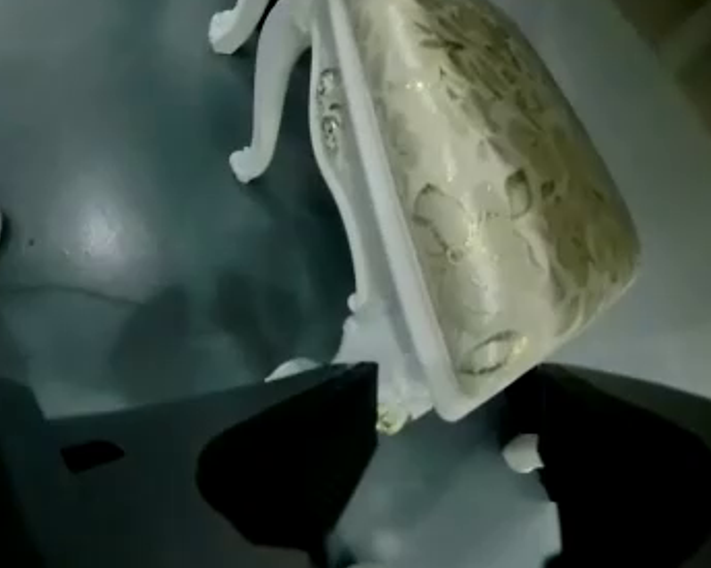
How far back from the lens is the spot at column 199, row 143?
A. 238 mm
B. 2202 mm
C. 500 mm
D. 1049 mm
C
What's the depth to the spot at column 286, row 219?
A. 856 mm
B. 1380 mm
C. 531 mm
C
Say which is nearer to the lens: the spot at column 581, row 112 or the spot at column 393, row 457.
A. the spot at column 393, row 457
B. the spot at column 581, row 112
B
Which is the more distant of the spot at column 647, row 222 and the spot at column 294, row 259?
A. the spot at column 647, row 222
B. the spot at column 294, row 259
B
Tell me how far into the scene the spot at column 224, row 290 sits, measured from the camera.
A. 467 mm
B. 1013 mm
A
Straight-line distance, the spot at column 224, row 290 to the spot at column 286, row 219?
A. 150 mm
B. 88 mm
A
